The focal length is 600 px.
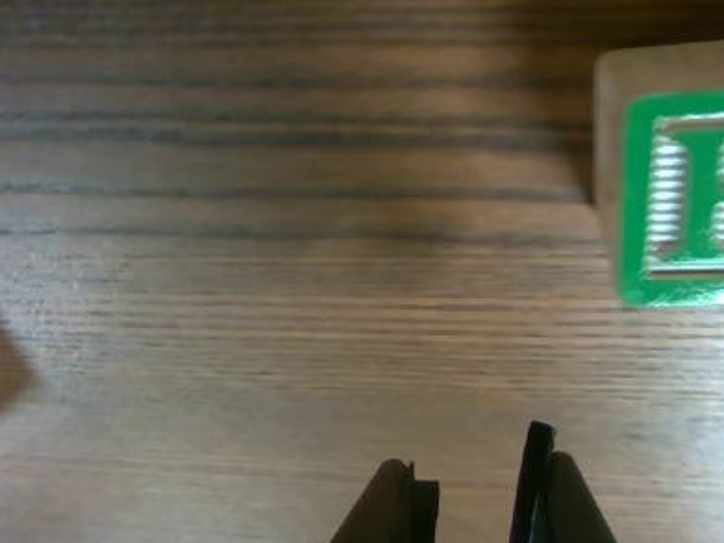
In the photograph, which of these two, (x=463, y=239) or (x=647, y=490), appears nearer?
(x=463, y=239)

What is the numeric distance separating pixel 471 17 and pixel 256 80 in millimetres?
40

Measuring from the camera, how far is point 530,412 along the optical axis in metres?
0.13

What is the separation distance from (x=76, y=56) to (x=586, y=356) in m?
0.12

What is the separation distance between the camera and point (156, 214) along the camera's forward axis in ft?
0.43

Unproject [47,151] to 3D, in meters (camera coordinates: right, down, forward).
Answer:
(-0.062, -0.024, 0.129)

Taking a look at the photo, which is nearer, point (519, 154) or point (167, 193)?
point (519, 154)

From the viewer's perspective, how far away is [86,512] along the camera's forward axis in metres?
0.19

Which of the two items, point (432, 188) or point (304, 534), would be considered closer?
point (432, 188)

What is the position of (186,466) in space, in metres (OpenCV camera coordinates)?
(-0.046, 0.052, 0.167)

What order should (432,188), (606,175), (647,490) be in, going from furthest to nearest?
(647,490) > (432,188) > (606,175)

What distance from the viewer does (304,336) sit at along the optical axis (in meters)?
0.14

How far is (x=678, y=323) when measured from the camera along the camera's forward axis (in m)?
0.12

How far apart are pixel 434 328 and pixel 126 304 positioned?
0.07 meters

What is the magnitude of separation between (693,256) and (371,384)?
8.1 centimetres

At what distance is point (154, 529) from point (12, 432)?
0.155 feet

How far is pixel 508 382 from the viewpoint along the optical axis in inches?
5.17

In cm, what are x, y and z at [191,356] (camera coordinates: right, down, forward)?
(-3.9, 2.0, 14.7)

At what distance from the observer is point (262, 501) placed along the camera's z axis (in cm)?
16.8

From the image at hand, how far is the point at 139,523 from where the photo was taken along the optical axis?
7.23 inches

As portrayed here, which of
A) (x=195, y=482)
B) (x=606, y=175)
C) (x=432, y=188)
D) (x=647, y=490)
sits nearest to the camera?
(x=606, y=175)

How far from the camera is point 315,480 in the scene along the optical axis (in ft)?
0.52
